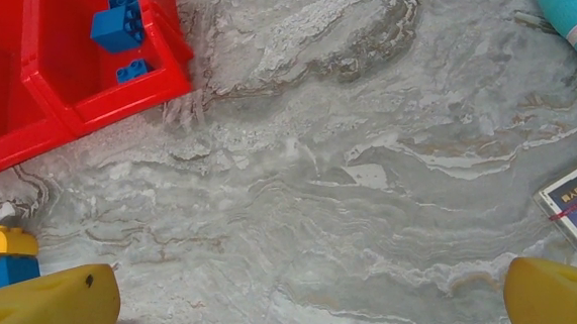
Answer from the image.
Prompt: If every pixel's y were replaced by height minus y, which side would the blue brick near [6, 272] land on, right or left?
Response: left

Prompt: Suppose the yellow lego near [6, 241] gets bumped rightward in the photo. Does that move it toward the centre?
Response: yes

